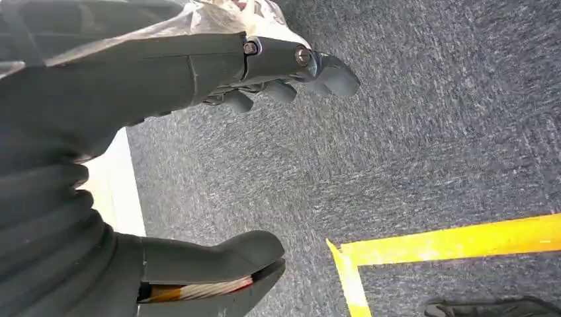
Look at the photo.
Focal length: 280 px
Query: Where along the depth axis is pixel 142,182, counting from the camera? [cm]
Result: The camera is 145.2 centimetres from pixel 142,182.
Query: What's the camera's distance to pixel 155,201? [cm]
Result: Approximately 138.4 centimetres.
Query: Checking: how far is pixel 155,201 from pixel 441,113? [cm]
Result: I'd say 129.1 centimetres.
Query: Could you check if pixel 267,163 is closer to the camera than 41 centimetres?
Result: no
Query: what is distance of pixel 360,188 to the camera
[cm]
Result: Depth: 69.3 centimetres.
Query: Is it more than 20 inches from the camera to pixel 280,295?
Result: yes
